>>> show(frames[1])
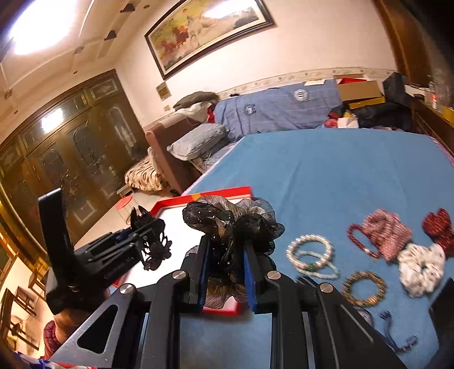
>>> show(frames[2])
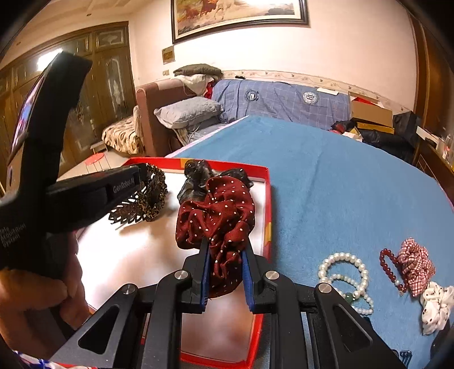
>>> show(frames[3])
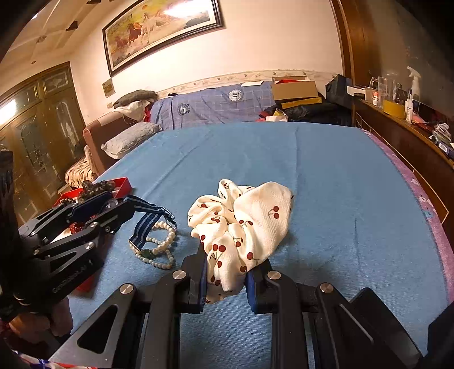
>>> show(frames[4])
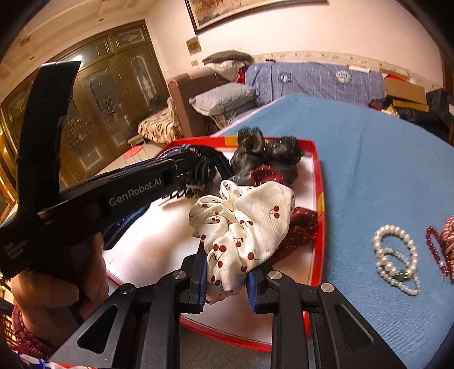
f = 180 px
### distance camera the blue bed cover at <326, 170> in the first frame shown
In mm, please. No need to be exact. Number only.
374

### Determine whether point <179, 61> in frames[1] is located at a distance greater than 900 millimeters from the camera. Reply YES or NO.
YES.

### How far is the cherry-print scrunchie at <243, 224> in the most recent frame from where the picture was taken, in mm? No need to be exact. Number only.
98

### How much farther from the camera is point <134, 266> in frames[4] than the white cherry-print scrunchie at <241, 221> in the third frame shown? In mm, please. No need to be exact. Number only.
69

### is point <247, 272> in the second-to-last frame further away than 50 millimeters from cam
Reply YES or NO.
YES.

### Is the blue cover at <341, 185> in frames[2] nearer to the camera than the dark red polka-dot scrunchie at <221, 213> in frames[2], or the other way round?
dark red polka-dot scrunchie

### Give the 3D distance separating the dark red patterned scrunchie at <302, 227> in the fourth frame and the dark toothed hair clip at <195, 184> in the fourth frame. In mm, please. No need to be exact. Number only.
122

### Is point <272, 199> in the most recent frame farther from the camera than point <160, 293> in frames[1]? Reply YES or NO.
YES.

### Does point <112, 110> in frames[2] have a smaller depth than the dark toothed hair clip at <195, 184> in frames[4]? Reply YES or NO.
NO.

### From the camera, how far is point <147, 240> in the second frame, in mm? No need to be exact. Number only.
192

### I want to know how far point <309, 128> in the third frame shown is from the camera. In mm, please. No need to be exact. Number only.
492

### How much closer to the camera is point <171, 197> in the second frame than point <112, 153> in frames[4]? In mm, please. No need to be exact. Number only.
2648

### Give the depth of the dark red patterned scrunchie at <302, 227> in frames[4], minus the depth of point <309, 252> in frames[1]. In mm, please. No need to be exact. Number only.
-96

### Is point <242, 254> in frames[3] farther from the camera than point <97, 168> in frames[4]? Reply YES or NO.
NO.

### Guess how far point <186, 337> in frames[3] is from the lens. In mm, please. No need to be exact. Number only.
127

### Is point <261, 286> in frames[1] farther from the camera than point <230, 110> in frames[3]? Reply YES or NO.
NO.

